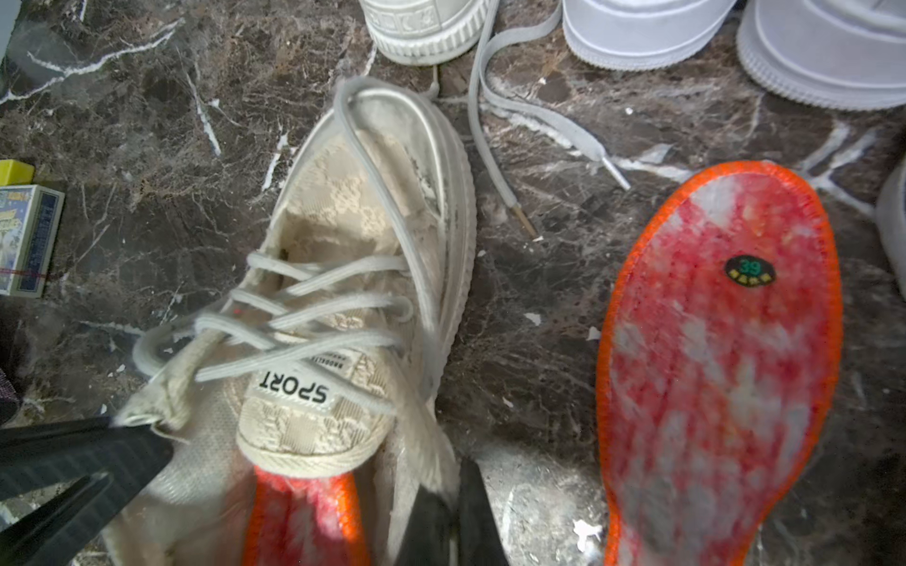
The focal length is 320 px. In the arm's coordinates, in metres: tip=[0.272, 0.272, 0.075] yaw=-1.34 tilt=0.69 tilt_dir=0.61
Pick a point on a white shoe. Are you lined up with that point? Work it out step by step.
White shoe: at (426, 32)
Where the gripper would land if lowered straight down: (489, 425)
Gap right in the picture ≈ -0.024 m
Gap up in the picture ≈ 0.186 m
Picture right, in the arm's axes = (cos(yaw), sin(yaw)) = (cos(-1.34), sin(-1.34)) = (0.229, -0.973)
Picture up, in the arm's axes = (-sin(yaw), cos(yaw)) = (0.973, 0.229)
Move = gap right × picture right + gap up × picture up = -0.024 × (0.229, -0.973) + 0.186 × (0.973, 0.229) = (0.175, 0.066) m
Goal = tip + move = (0.272, 0.272) + (0.175, 0.066) = (0.447, 0.338) m
Distance to move = √(0.175² + 0.066²) = 0.187 m
Lined up (within 0.02 m)? 0.187 ≥ 0.02, so no
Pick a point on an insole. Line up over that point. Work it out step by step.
Insole: at (718, 358)
Where the gripper would land if lowered straight down: (489, 425)
Gap right in the picture ≈ 0.091 m
Gap up in the picture ≈ 0.031 m
Picture right, in the arm's axes = (cos(yaw), sin(yaw)) = (cos(-1.34), sin(-1.34)) = (0.229, -0.973)
Picture up, in the arm's axes = (-sin(yaw), cos(yaw)) = (0.973, 0.229)
Move = gap right × picture right + gap up × picture up = 0.091 × (0.229, -0.973) + 0.031 × (0.973, 0.229) = (0.051, -0.081) m
Goal = tip + move = (0.272, 0.272) + (0.051, -0.081) = (0.323, 0.191) m
Distance to move = √(0.051² + (-0.081)²) = 0.096 m
Lined up to begin with (within 0.02 m)? 0.096 ≥ 0.02, so no
